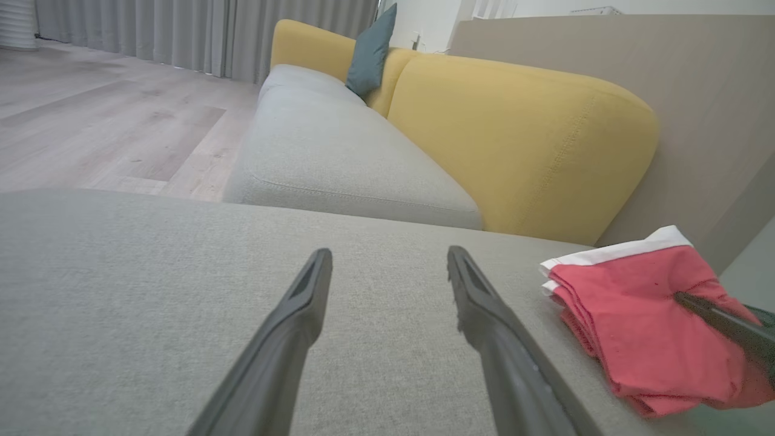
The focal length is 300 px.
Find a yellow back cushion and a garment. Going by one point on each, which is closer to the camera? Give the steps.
Yellow back cushion: pixel (539, 135), depth ≈ 64.0 cm
Garment: pixel (676, 367), depth ≈ 23.4 cm
Comparison: 23.4 < 64.0
Answer: garment
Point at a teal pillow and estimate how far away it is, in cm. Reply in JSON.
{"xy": [364, 74], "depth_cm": 170.1}
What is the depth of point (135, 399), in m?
0.153
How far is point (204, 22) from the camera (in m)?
2.751
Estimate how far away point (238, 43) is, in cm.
294.2
